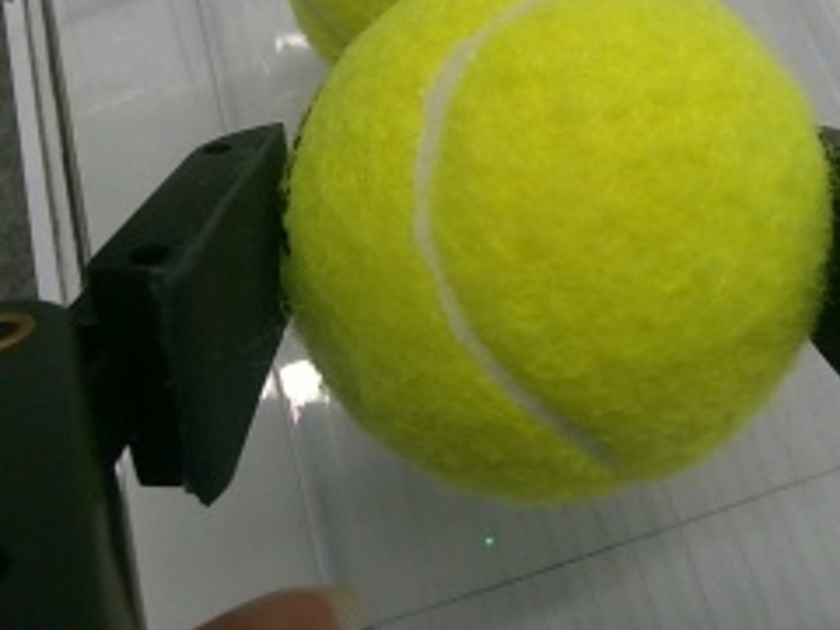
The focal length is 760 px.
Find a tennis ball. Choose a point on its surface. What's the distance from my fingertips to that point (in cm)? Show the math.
Where the fingertips would meet: pixel (527, 212), depth: about 10.8 cm
Tennis ball: pixel (558, 222), depth: about 7.9 cm
Forward = object depth - fingertip depth = 7.9 - 10.8 = -2.9 cm
Right of the fingertips: about 0.2 cm
Down from the fingertips: about 0.2 cm
Straight-line distance = sqrt(forward^2 + right^2 + down^2) = sqrt((-2.9)^2 + 0.2^2 + 0.2^2) = 2.9 cm
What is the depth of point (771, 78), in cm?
9.0
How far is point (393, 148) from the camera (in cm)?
8.4
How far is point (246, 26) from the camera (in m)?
0.191
